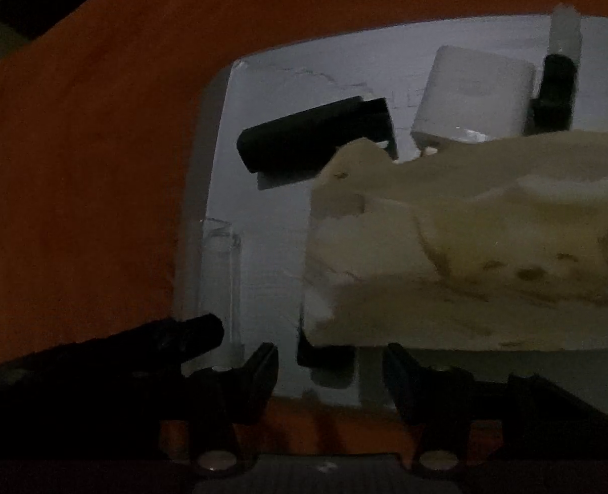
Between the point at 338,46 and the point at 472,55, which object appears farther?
the point at 338,46

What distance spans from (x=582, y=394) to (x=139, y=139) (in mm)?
358

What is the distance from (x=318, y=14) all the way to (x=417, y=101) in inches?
4.63

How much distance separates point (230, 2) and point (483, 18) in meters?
0.222

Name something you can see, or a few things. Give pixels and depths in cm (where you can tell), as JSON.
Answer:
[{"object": "tissue pack", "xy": [493, 246]}, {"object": "tube", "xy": [222, 276], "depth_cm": 21.8}, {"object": "white adapter block", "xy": [475, 97], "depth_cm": 16.0}, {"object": "black cylinder", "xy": [316, 135], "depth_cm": 20.2}]

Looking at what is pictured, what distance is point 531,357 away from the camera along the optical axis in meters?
0.142

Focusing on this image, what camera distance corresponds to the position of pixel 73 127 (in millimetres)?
349

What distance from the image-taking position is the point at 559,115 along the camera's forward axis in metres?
0.150

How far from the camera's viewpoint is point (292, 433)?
0.192 m

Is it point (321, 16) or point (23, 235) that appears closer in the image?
point (321, 16)

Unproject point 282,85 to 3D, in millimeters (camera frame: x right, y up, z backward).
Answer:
(-16, 111, -241)

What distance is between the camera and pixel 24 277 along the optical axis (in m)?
0.340

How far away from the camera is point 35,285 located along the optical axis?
32.6 centimetres

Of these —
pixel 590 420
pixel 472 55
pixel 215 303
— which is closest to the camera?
pixel 590 420

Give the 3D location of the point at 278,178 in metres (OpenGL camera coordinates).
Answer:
(-0.016, 0.042, -0.224)

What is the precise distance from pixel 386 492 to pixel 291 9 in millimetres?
313

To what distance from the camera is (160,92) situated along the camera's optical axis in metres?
0.296

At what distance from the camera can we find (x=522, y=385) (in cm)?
7.8
